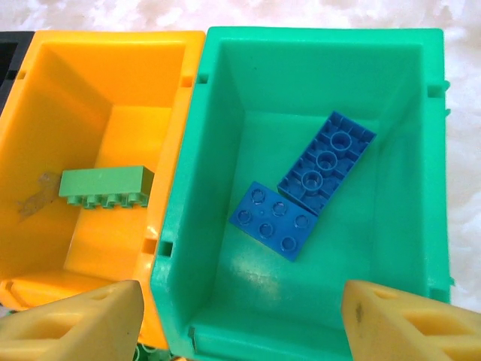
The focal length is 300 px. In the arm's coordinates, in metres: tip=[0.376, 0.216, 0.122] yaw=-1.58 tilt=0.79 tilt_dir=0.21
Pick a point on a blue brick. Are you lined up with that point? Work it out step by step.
Blue brick: at (318, 173)
Going straight down, the gripper lands at: (276, 286)
Gap right in the picture: about 0.031 m
Gap up in the picture: about 0.067 m
Picture right, in the arm's axes = (cos(yaw), sin(yaw)) = (cos(-1.58), sin(-1.58)) = (-0.009, -1.000)
Picture up, in the arm's axes = (-sin(yaw), cos(yaw)) = (1.000, -0.009)
Move = gap right * picture right + gap up * picture up = 0.031 * (-0.009, -1.000) + 0.067 * (1.000, -0.009) = (0.067, -0.032) m
Target = tip + move = (0.376, 0.216) + (0.067, -0.032) = (0.443, 0.184) m
Distance to move = sqrt(0.067^2 + (-0.032)^2) = 0.074 m
Lined up (within 0.02 m)? 0.074 >= 0.02, so no
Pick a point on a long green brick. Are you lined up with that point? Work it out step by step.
Long green brick: at (124, 186)
Going straight down, the gripper lands at: (276, 286)
Gap right in the picture: about -0.098 m
Gap up in the picture: about 0.065 m
Picture right, in the arm's axes = (cos(yaw), sin(yaw)) = (cos(-1.58), sin(-1.58)) = (-0.009, -1.000)
Picture up, in the arm's axes = (-sin(yaw), cos(yaw)) = (1.000, -0.009)
Move = gap right * picture right + gap up * picture up = -0.098 * (-0.009, -1.000) + 0.065 * (1.000, -0.009) = (0.066, 0.097) m
Target = tip + move = (0.376, 0.216) + (0.066, 0.097) = (0.442, 0.313) m
Distance to move = sqrt(0.066^2 + 0.097^2) = 0.117 m
Lined up (within 0.02 m)? 0.117 >= 0.02, so no
